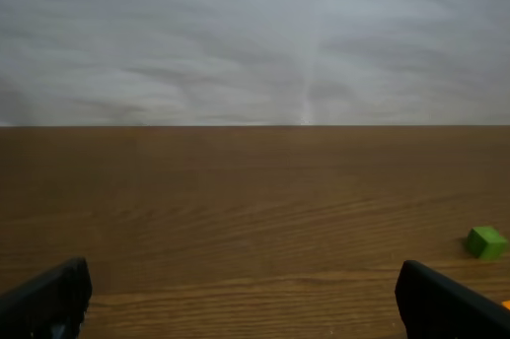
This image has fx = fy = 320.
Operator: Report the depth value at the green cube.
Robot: roughly 356 millimetres
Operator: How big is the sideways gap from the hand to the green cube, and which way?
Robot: 264 millimetres right
